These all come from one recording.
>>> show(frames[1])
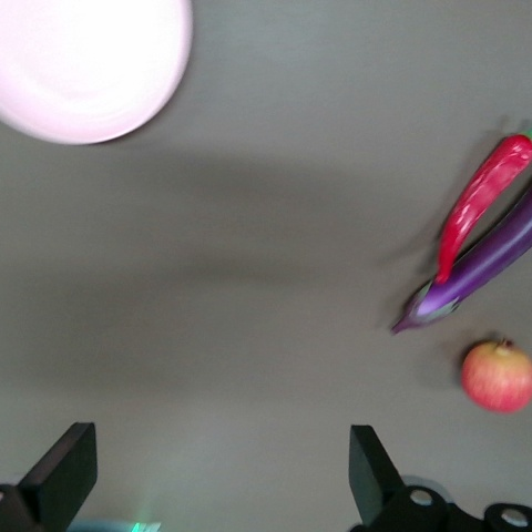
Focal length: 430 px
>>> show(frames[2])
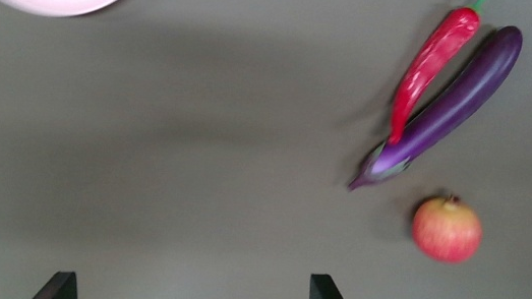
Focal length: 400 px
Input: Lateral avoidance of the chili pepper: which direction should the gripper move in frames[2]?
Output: left
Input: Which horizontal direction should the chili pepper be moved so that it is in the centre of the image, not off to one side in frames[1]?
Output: left
